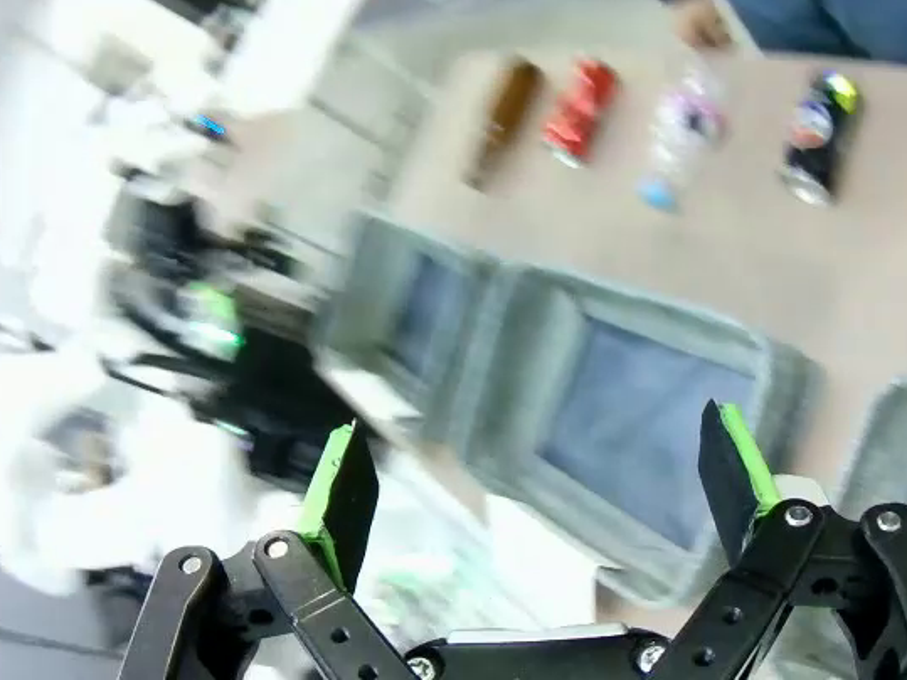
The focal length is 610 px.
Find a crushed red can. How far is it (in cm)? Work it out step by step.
Pixel: (574, 123)
Edges: (558, 101), (600, 119)
Apparent span = √((600 - 558)² + (119 - 101)²) = 46 px
True span ≈ 5.5 cm
Depth = focal length × true span / apparent span = 610 × 5.5 / 46 = 72.9 cm
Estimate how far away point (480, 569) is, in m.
0.800
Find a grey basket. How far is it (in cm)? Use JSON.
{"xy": [549, 325], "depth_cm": 62.8}
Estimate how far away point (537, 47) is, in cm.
240.8
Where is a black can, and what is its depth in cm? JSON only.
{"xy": [825, 115], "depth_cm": 47.4}
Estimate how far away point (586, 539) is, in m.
0.533
